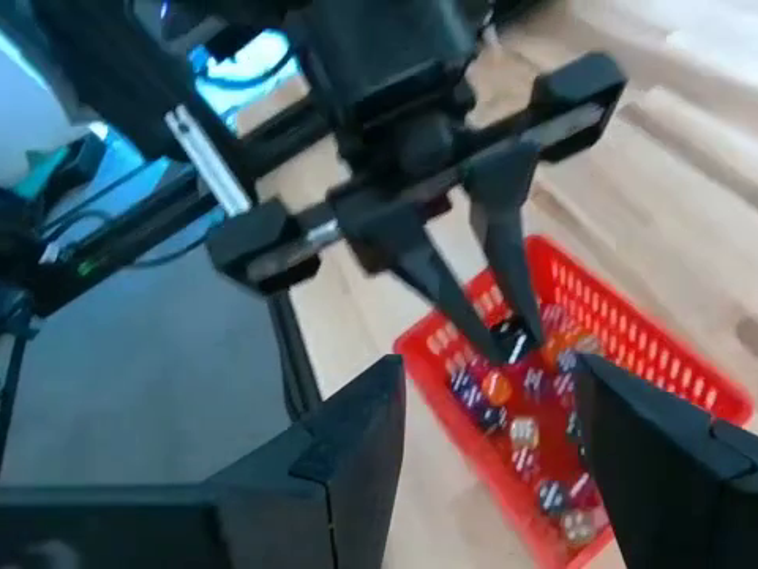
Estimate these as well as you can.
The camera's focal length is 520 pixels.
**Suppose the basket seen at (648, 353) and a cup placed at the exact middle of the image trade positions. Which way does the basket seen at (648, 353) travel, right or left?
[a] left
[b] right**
[a] left

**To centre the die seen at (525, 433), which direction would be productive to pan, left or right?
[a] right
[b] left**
[a] right

